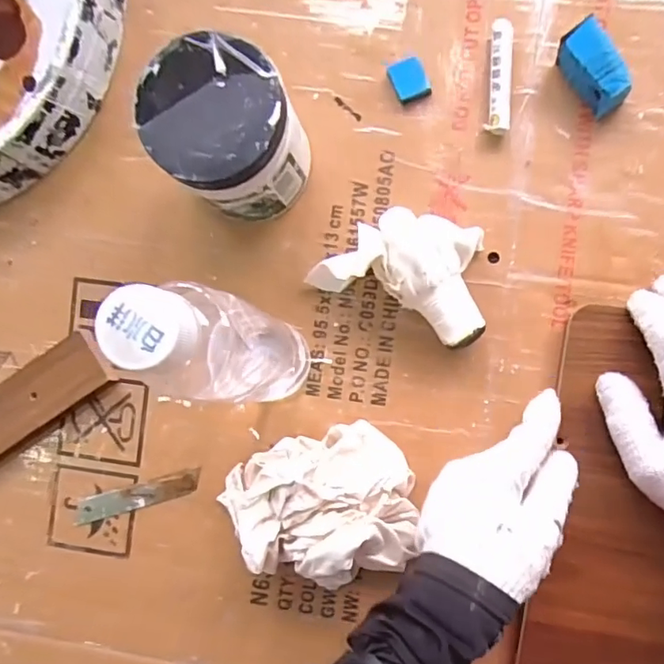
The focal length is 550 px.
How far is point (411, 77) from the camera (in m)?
0.36
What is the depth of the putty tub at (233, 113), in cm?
33.2
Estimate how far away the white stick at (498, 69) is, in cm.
35.3
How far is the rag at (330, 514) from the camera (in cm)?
35.5
